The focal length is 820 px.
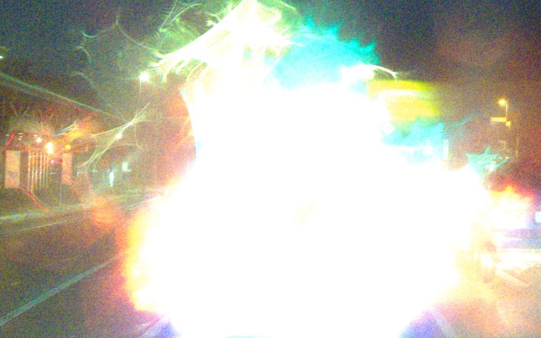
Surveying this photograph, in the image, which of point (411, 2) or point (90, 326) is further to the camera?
point (411, 2)

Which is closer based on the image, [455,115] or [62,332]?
[62,332]

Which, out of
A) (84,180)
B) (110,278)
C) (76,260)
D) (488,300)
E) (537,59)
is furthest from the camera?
(537,59)

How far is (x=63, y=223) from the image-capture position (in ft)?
78.7

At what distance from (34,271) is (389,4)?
128 ft

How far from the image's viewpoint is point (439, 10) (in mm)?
48222

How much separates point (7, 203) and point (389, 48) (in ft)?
94.2

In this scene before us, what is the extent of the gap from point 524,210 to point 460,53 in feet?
129

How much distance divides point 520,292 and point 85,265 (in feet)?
22.1

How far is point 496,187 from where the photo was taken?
1055 cm

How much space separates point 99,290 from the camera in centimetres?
1047

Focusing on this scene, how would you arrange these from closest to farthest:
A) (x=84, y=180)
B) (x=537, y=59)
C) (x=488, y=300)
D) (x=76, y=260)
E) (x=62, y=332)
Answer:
(x=62, y=332) → (x=488, y=300) → (x=76, y=260) → (x=84, y=180) → (x=537, y=59)

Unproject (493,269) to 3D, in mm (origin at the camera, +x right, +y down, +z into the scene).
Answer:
(2890, 1248, 10457)

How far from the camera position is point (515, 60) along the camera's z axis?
46840 mm

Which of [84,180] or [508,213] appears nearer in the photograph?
[508,213]

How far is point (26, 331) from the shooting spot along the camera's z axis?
7.88 metres

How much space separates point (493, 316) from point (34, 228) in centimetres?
1533

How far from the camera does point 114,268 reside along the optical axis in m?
12.6

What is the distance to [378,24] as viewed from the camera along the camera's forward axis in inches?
1926

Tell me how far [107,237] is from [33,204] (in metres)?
15.7

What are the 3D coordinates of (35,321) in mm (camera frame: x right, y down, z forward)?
(-2321, 1444, 8404)

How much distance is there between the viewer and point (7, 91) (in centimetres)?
3320

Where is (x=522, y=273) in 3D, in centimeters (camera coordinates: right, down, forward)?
(326, 130, 1040)
